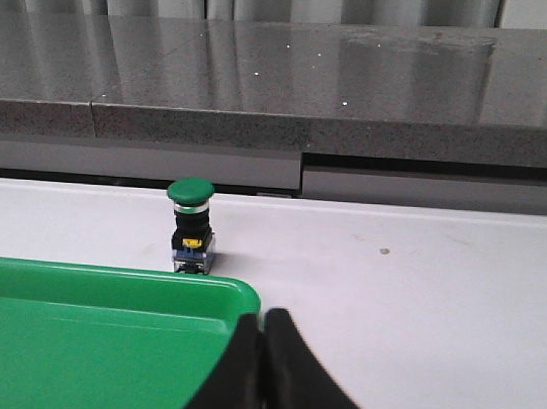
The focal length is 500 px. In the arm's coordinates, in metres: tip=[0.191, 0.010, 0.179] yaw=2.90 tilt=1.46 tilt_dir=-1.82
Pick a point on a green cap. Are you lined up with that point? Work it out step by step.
Green cap: at (188, 190)
Going straight down, the gripper lands: below the image
Offset right in the image ≈ -0.059 m
Offset up in the image ≈ 0.275 m
Image right, in the arm's axes = (cos(yaw), sin(yaw)) = (cos(2.90), sin(2.90)) = (-0.971, 0.239)
Image up, in the arm's axes = (-sin(yaw), cos(yaw)) = (-0.239, -0.971)
Move = offset right × image right + offset up × image up = -0.059 × (-0.971, 0.239) + 0.275 × (-0.239, -0.971) = (-0.008, -0.281) m
New position = tip + move = (0.191, 0.010) + (-0.008, -0.281) = (0.183, -0.271) m
Length of the move = √((-0.008)² + (-0.281)²) = 0.281 m
Lined up (within 0.02 m)? 0.281 ≥ 0.02, so no
